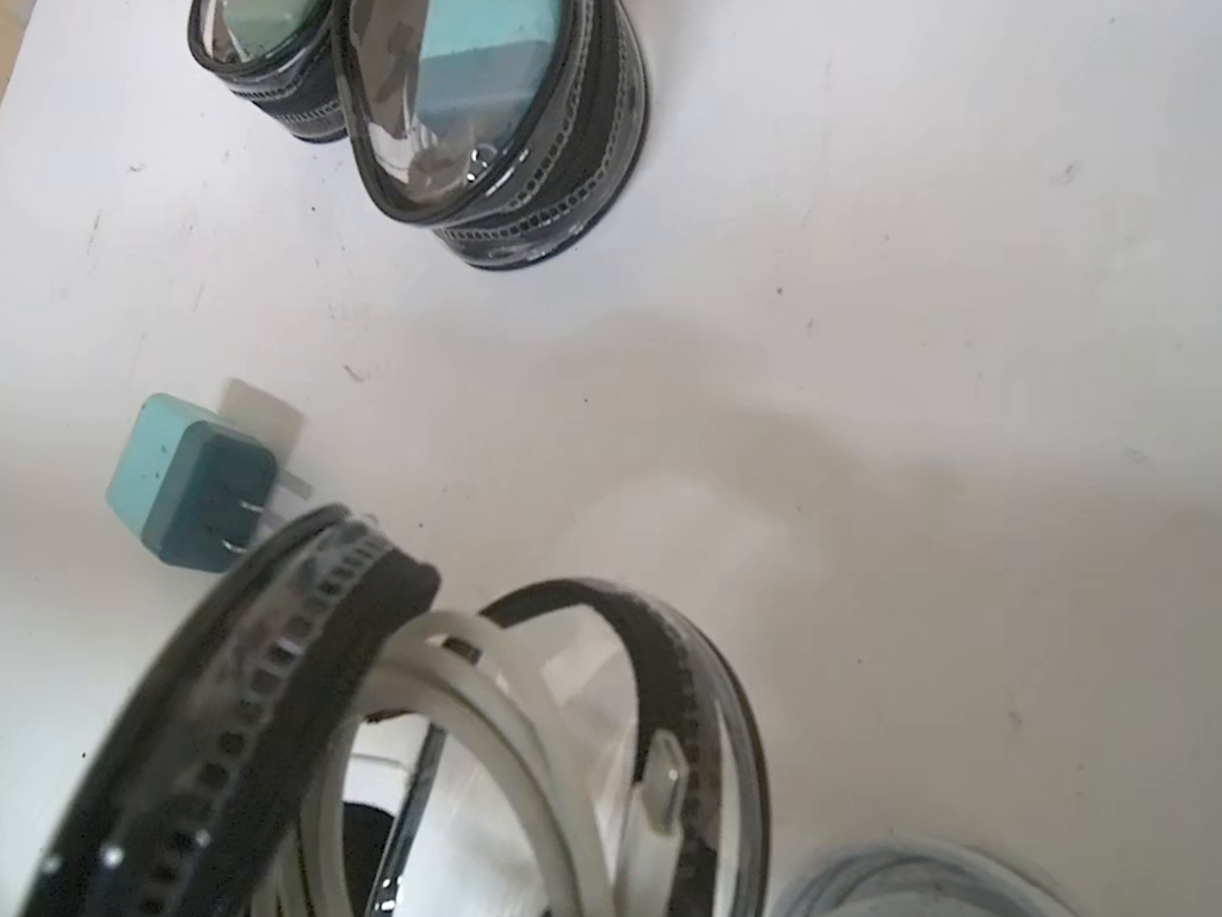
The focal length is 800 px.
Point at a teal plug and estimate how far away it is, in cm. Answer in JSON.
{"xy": [191, 485], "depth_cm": 23.8}
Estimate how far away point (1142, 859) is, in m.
0.128
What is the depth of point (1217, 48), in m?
0.145
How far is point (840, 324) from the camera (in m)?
0.169
